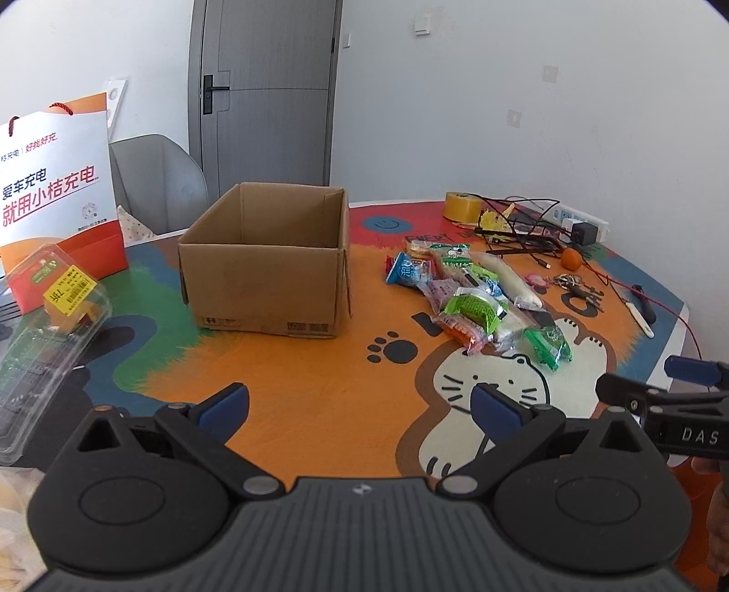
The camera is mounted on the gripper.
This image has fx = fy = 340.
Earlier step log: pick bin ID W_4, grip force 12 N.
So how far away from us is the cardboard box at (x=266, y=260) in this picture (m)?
0.276
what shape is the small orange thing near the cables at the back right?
round, like a ball
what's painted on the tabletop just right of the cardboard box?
a dark paw print
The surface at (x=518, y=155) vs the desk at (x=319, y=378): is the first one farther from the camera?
Yes.
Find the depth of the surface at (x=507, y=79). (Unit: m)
0.819
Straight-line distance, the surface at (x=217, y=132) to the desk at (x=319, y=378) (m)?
1.827
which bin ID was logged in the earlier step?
W_4
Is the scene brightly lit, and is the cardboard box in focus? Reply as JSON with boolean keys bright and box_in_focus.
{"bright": true, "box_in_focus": true}
